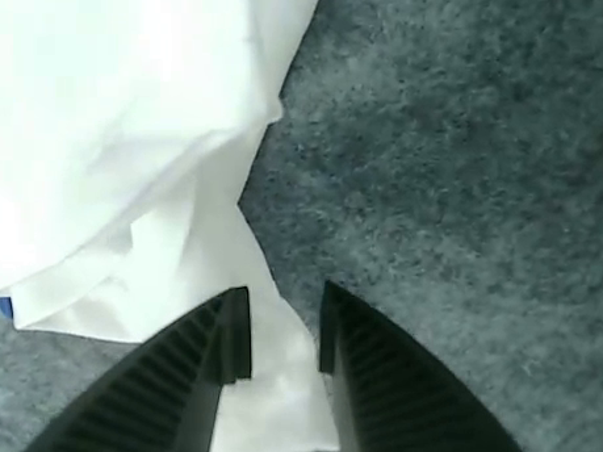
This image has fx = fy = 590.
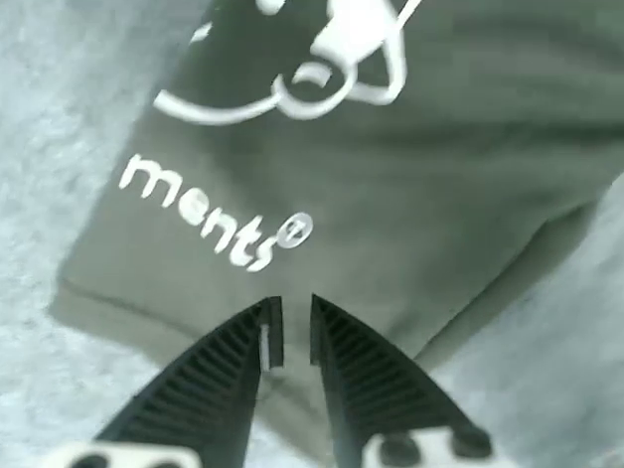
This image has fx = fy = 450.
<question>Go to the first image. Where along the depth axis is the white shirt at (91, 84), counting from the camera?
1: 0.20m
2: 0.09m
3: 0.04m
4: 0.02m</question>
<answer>2</answer>
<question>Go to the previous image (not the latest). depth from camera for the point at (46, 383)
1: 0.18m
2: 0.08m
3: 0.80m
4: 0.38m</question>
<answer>1</answer>
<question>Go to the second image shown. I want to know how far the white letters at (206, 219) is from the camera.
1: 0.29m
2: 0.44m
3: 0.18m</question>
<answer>3</answer>
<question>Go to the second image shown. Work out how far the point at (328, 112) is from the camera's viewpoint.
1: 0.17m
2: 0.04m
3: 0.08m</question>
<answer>1</answer>
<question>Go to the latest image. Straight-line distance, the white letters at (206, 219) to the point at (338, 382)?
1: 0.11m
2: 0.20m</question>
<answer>1</answer>
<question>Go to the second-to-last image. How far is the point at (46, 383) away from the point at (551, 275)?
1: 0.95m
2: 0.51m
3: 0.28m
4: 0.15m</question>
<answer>4</answer>
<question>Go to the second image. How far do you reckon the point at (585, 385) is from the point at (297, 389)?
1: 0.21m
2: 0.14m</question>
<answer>2</answer>
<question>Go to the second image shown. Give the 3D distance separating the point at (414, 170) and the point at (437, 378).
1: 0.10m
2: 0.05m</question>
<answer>1</answer>
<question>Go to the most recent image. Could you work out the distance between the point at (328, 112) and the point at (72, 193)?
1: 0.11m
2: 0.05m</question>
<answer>1</answer>
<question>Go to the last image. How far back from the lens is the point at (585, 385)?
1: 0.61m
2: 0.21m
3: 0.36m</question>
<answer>2</answer>
